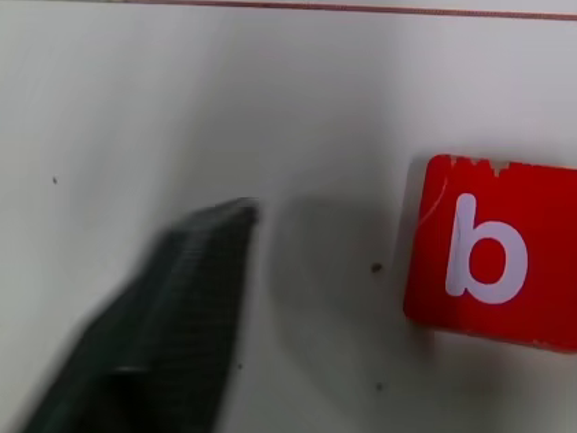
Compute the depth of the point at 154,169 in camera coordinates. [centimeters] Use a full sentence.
The depth of the point at 154,169 is 11.7 centimeters.

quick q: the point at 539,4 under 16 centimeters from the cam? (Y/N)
Y

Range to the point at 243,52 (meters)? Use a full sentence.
The depth of the point at 243,52 is 0.123 meters.

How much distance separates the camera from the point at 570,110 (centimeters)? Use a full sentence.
The estimated depth of the point at 570,110 from the camera is 10.1 centimeters.

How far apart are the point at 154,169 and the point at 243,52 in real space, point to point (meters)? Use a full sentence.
Measured point to point, the point at 154,169 and the point at 243,52 are 0.033 meters apart.

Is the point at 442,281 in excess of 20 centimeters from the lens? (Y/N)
N

